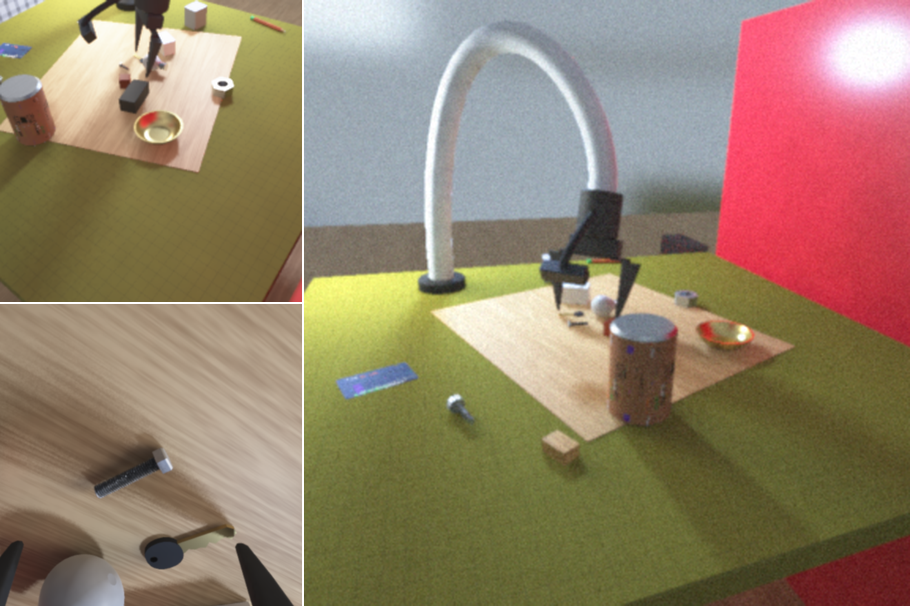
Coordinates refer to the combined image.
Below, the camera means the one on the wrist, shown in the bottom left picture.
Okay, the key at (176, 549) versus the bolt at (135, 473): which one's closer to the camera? The bolt
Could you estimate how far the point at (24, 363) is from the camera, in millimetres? 90 millimetres
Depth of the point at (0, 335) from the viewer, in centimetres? 8.6 centimetres
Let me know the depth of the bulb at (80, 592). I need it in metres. 0.106 metres
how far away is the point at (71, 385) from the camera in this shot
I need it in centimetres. 9.6 centimetres
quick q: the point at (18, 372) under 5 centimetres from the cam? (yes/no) No
